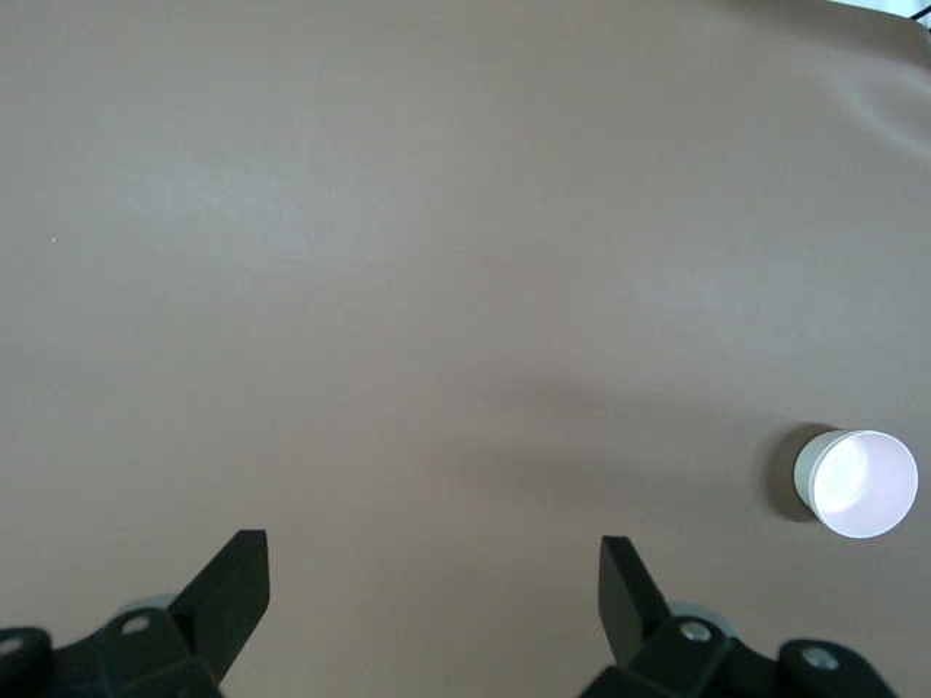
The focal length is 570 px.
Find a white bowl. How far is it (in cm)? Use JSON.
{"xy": [854, 476], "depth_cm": 63.8}
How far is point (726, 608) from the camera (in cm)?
66.0
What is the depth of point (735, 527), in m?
0.652
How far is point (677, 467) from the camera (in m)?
0.641
